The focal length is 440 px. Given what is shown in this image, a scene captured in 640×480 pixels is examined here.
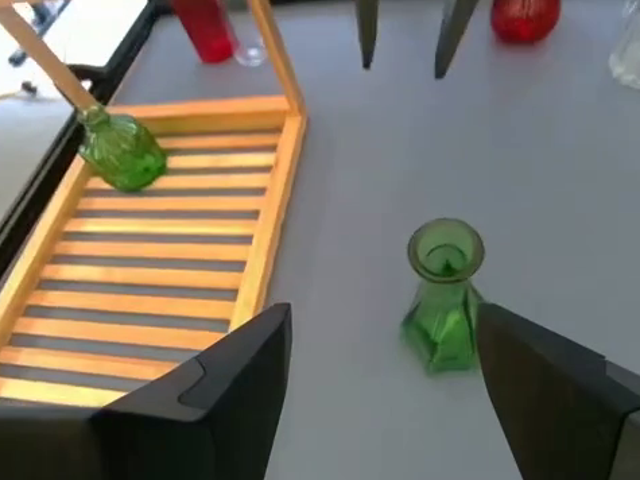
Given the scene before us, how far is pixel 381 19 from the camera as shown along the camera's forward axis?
1.702ft

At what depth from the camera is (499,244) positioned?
1.100 ft

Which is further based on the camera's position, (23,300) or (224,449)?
(23,300)

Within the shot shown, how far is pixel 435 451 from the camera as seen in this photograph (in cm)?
27.3

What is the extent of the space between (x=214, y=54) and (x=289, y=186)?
9.73 inches

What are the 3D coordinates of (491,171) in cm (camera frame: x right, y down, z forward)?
(14.9, -5.9, 37.2)

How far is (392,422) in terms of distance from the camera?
28.7 cm

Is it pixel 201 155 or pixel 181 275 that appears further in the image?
pixel 201 155

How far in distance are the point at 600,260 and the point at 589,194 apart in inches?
2.37

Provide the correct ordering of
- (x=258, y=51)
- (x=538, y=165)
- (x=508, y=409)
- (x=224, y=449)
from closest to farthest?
(x=224, y=449) < (x=508, y=409) < (x=538, y=165) < (x=258, y=51)

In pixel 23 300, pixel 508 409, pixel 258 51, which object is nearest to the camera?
pixel 508 409

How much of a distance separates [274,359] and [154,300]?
1.062ft

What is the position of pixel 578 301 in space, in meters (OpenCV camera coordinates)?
(0.184, 0.044, 0.299)

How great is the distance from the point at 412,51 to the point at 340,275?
279 mm

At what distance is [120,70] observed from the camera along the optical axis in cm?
57.5

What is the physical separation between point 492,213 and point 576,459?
0.308m

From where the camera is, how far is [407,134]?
416 mm

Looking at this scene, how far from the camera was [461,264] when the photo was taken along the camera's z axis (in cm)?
21.6

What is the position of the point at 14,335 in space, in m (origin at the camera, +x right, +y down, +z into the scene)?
(-0.269, 0.084, 0.394)

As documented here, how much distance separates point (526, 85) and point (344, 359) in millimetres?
315

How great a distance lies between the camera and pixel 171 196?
44.1 centimetres

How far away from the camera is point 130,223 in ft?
1.425
